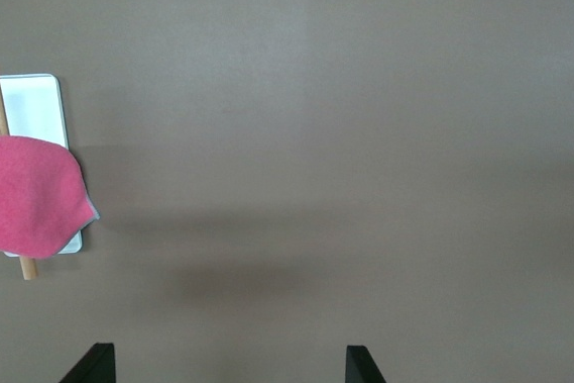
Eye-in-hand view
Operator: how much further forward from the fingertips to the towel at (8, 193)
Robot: Approximately 26.4 centimetres.
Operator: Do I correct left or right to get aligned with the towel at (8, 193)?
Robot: The towel at (8, 193)? left.
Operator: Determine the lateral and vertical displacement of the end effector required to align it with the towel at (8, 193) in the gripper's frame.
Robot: Move 26.2 centimetres to the left and 4.9 centimetres up.
